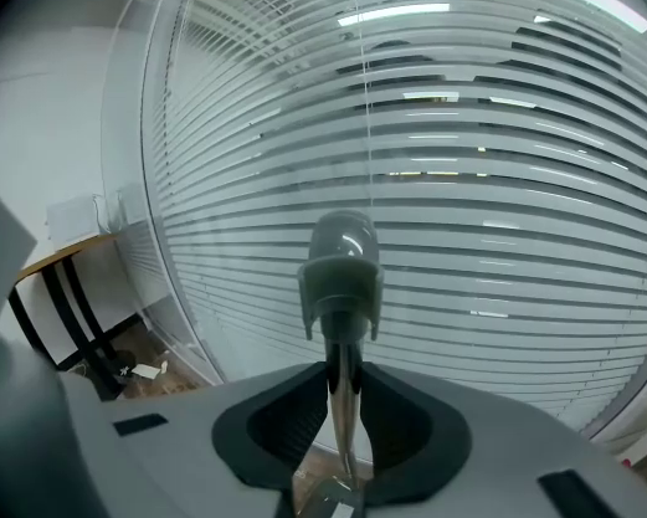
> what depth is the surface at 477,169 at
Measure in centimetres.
I'd estimate 12 cm.
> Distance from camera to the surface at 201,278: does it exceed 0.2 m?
Yes.
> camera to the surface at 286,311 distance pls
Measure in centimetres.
Depth: 29 cm.
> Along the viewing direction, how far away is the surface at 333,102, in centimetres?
16 cm, roughly.
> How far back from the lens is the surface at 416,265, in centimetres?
Somewhere near 17 cm.
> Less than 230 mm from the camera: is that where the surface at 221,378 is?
No.
